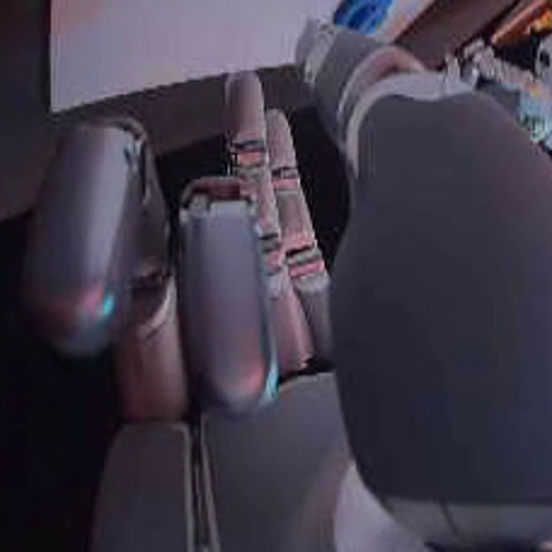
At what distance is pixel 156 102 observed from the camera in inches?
9.22

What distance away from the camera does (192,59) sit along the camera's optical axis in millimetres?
206

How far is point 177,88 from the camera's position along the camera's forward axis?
9.19 inches

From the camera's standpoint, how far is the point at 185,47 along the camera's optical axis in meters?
0.189

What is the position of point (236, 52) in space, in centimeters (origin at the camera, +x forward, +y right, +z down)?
(22.5, -3.6, -13.2)

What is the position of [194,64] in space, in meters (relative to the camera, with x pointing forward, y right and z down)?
(0.214, -0.064, -0.116)

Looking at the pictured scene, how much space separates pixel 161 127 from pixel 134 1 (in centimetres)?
14.3

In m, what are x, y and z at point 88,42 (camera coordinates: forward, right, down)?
(0.140, -0.103, -0.086)

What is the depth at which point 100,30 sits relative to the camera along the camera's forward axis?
0.449 ft

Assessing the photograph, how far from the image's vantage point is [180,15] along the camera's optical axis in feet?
0.523

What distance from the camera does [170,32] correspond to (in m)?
0.168

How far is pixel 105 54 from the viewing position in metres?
0.155

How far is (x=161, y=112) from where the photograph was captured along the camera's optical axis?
252 millimetres
